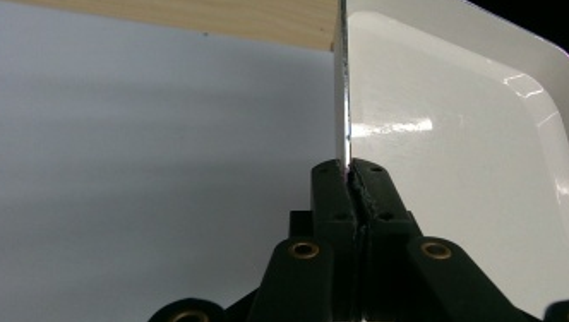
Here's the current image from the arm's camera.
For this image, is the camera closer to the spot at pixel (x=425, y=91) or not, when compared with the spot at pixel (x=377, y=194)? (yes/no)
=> no
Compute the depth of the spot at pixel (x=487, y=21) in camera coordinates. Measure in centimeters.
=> 17.0 cm
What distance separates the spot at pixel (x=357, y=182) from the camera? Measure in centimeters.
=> 9.1 cm
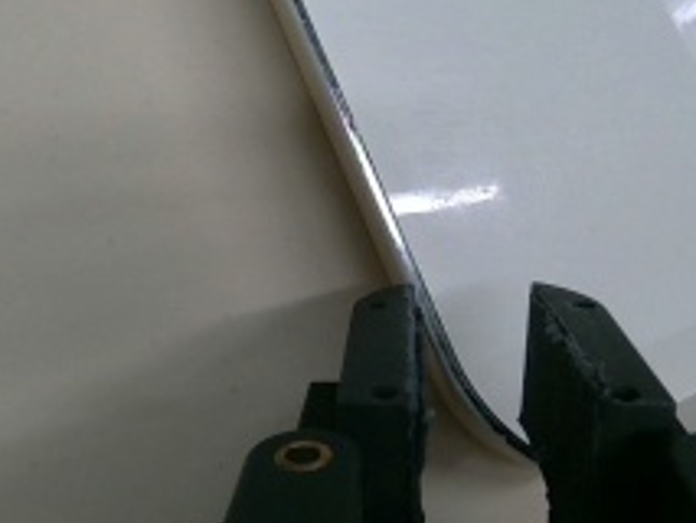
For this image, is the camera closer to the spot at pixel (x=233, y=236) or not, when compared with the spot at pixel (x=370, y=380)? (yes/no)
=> no
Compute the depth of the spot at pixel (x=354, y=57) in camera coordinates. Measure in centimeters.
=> 15.5 cm
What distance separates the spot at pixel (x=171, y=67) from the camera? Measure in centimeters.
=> 13.8 cm
